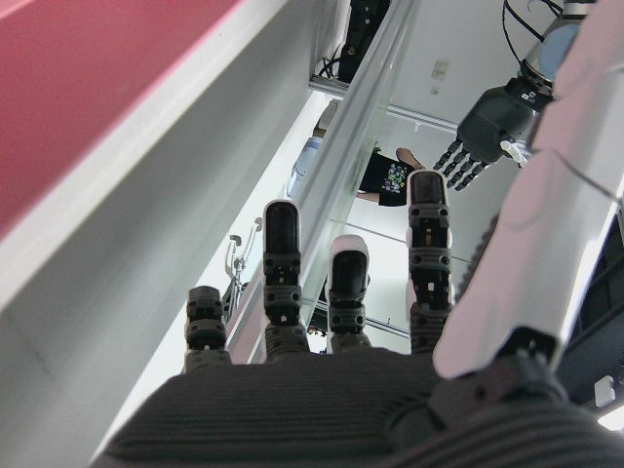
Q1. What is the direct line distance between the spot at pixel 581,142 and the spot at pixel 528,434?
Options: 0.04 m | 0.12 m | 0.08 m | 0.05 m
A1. 0.05 m

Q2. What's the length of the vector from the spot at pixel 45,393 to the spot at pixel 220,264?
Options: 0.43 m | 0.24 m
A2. 0.43 m

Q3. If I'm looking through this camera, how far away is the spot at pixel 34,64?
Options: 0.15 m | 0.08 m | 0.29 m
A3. 0.29 m

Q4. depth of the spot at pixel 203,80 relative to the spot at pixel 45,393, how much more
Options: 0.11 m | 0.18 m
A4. 0.11 m

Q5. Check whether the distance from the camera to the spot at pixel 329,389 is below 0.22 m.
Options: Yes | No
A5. Yes

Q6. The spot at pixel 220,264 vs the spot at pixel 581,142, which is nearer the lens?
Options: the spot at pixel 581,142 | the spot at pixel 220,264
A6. the spot at pixel 581,142

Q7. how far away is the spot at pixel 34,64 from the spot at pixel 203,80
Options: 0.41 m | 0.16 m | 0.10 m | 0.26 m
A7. 0.26 m

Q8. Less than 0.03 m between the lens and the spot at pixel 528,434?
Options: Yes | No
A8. No

